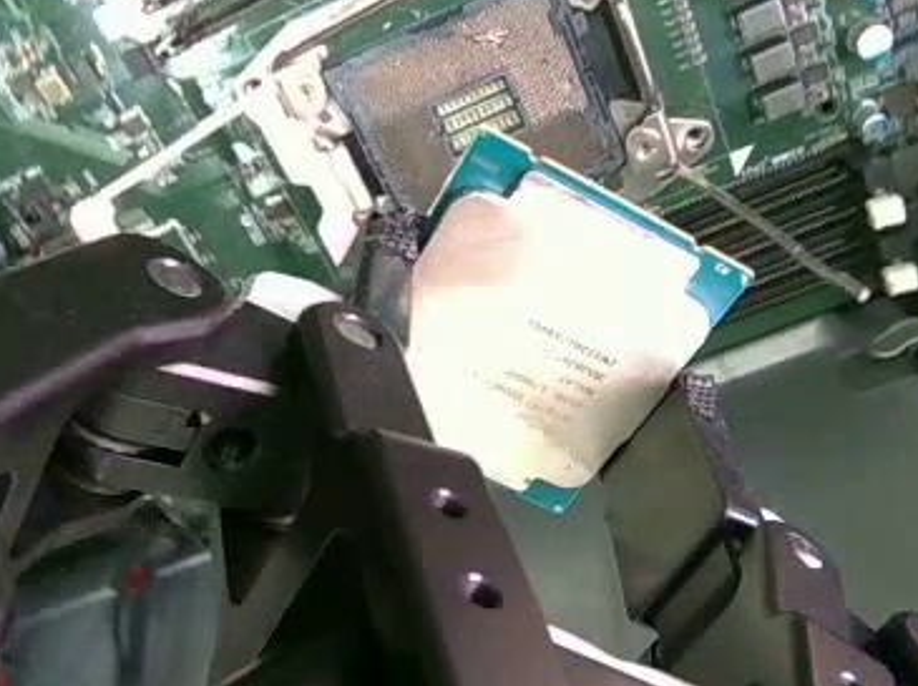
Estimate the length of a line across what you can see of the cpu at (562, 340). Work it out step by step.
Actual size ≈ 4.4 cm
Edge pixels: (416, 259), (662, 396)
Apparent size = √((662 - 416)² + (396 - 259)²) = 282 px
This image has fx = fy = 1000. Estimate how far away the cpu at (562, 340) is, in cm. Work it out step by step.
Depth = focal length × actual size / apparent size = 1000 × 4.4 / 282 = 15.6 cm
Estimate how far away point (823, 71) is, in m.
0.238
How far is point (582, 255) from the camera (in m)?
0.141
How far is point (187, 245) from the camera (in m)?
0.266
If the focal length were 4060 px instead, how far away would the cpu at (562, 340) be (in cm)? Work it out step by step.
Depth = focal length × actual size / apparent size = 4060 × 4.4 / 282 = 63.3 cm
